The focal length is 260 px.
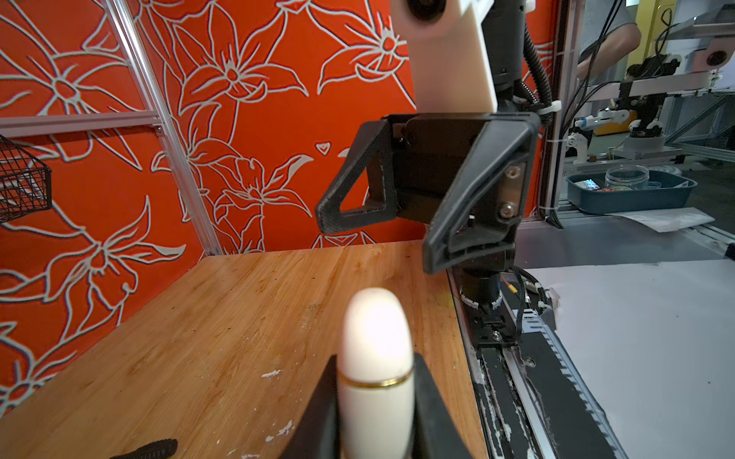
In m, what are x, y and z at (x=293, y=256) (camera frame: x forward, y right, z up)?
(0.720, -0.223, -0.093)

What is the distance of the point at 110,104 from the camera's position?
23.79 inches

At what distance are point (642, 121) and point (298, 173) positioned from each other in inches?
50.33

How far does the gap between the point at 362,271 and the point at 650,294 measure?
514 mm

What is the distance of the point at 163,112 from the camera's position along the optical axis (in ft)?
2.32

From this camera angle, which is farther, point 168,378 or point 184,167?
point 184,167

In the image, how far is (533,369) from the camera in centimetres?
34.0

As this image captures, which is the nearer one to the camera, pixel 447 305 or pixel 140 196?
pixel 447 305

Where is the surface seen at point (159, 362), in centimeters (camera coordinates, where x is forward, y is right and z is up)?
(44.7, -37.4, -23.1)

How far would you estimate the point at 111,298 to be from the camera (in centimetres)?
57.8

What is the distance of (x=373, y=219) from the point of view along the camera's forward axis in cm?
16.7

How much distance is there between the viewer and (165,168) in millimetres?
732

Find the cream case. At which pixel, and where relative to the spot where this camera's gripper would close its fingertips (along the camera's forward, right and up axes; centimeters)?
(375, 337), offset (-2.6, 0.1, 2.2)

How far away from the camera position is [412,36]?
0.423ft

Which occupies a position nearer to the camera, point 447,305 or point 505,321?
point 505,321

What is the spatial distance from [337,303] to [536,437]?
35.1 cm

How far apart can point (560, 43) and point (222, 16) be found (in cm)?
77.7

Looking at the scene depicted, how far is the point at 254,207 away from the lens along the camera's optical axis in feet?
2.64
